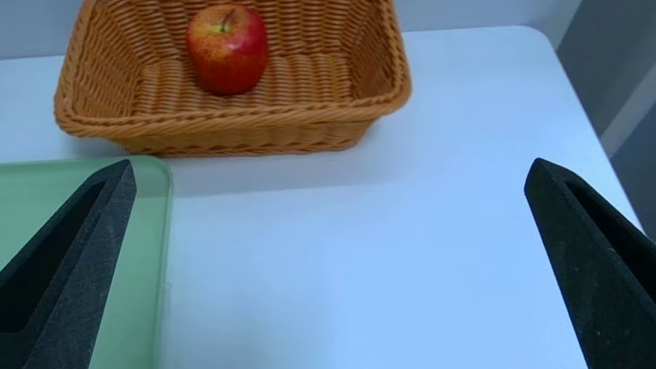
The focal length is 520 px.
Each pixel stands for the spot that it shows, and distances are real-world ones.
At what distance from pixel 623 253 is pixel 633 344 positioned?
0.062ft

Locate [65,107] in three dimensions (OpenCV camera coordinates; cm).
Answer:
(-21.3, -6.3, 40.0)

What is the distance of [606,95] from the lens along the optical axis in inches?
27.51

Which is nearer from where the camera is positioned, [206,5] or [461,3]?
[206,5]

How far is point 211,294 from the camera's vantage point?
1.330 ft

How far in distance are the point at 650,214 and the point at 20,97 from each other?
37.96 inches

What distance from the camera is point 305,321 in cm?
39.6

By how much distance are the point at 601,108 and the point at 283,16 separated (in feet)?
1.47

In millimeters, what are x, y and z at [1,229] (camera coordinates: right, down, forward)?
(-290, 40, 430)

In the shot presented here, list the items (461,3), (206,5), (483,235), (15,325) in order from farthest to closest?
(461,3) → (206,5) → (483,235) → (15,325)

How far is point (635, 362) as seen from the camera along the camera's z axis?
0.08m

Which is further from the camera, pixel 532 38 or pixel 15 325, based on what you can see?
pixel 532 38

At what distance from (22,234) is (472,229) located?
1.283 ft

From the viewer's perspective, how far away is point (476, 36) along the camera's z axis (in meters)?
0.59

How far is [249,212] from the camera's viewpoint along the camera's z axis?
1.480 ft

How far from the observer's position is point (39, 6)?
0.51m

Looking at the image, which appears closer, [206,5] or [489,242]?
[489,242]

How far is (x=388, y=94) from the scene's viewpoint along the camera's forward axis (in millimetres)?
412

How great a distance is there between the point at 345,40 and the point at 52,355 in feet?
1.65

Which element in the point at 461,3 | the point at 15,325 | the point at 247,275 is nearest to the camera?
the point at 15,325

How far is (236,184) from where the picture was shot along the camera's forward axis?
468 mm

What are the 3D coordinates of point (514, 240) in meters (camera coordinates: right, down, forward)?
(0.155, 0.047, 0.443)
